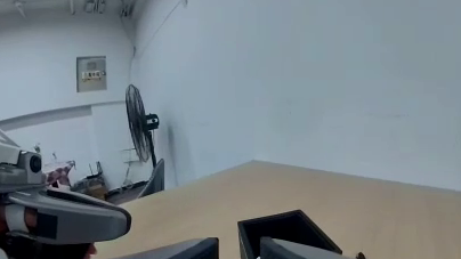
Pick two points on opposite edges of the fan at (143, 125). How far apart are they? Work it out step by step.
Actual span ~ 26.7 cm
Edge pixels: (129, 127), (158, 123)
Span in the image = sqrt((158 - 129)**2 + (127 - 123)**2) = 29 px
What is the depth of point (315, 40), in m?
0.58
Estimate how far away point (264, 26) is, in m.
0.73
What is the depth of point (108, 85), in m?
2.12
